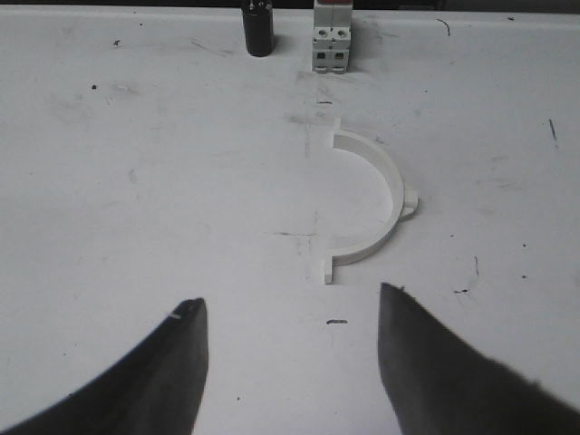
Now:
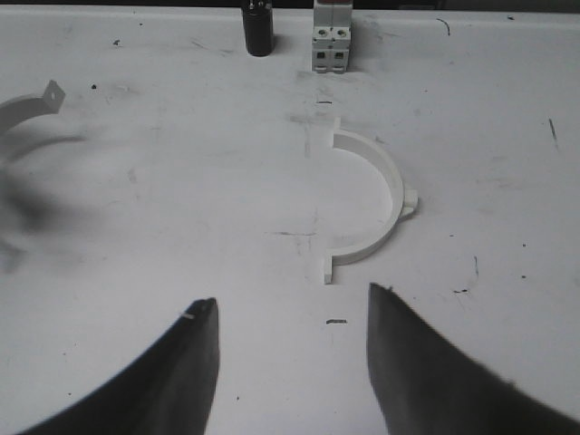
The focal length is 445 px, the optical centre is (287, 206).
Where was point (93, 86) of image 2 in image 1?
[93, 86]
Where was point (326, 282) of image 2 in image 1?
[327, 282]
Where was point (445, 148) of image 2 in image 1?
[445, 148]
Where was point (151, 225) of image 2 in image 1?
[151, 225]
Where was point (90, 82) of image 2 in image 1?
[90, 82]
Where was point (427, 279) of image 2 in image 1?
[427, 279]
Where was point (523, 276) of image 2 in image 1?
[523, 276]
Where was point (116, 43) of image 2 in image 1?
[116, 43]
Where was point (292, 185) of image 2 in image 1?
[292, 185]
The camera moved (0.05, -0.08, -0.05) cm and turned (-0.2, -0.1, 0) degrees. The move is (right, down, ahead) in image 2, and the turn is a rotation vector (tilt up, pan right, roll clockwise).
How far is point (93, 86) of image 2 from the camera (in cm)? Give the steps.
In image 1: (93, 86)
Lens distortion: small
Without the rotation = (93, 86) rotated by (0.2, 0.1, 0) degrees = (94, 84)
Disparity in y = 84 − 86 = -2 px, too small to triangulate
Depth ≈ 45.8 cm
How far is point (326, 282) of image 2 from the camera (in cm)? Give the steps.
In image 1: (327, 282)
Lens distortion: small
Without the rotation = (327, 282) rotated by (0.2, 0.1, 0) degrees = (328, 280)
Disparity in x = 328 − 326 = 2 px, too small to triangulate
Depth ≈ 34.6 cm
